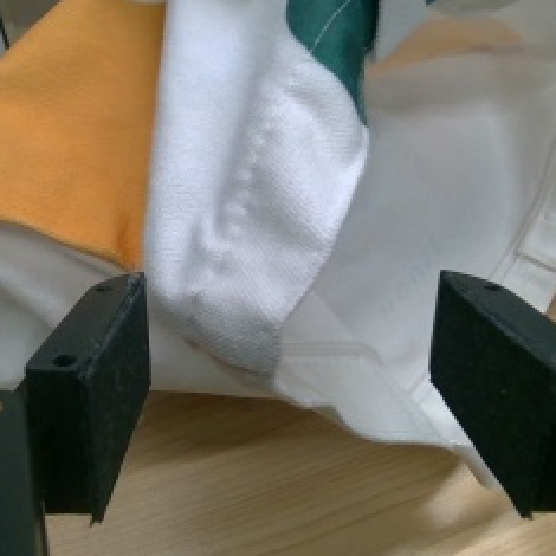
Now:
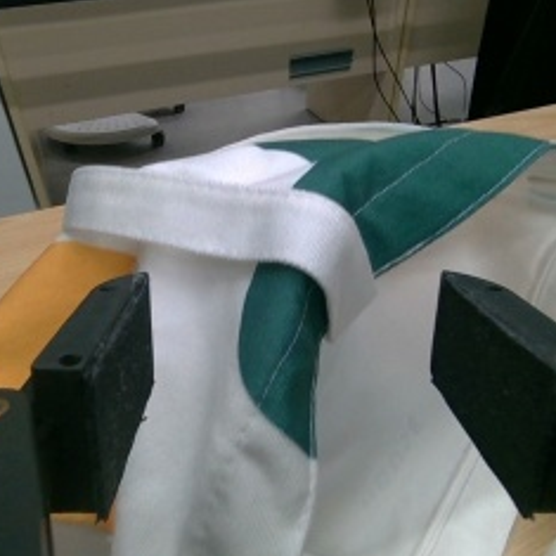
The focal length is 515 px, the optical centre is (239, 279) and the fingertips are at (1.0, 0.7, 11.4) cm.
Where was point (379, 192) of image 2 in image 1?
out of view
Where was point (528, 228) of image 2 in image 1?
out of view
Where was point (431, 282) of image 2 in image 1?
[454, 130]
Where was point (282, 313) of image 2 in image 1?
out of view
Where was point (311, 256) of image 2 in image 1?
out of view
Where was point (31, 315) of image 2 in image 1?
[51, 53]
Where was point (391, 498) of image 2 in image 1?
[410, 316]
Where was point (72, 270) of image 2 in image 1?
[93, 16]
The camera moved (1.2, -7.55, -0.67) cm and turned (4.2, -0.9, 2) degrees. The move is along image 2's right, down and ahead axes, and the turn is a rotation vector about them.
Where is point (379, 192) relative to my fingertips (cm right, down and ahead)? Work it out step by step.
Match in image 1: out of view, so can't triangulate
Depth: about 16.7 cm
Right of the camera = (x - centre x) * depth / focal length = (379 - 239) * 16.7 / 515 = 4.5 cm
Down from the camera = (y - centre y) * depth / focal length = (192 - 279) * 16.7 / 515 = -2.8 cm
From the fingertips = (right, down, depth) - fingertips = (4.5, -2.8, 16.7) - (1.0, 0.7, 11.4) = (3.5, -3.5, 5.3) cm
Would closing now pinch that exact spot? no
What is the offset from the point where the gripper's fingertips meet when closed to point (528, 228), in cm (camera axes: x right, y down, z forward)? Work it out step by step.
Match in image 1: out of view, so can't triangulate
Depth: about 30.1 cm
Right of the camera = (x - centre x) * depth / focal length = (528 - 239) * 30.1 / 515 = 16.9 cm
Down from the camera = (y - centre y) * depth / focal length = (228 - 279) * 30.1 / 515 = -3.0 cm
From the fingertips = (right, down, depth) - fingertips = (16.9, -3.0, 30.1) - (1.0, 0.7, 11.4) = (15.9, -3.7, 18.7) cm
Would closing now pinch that exact spot? no
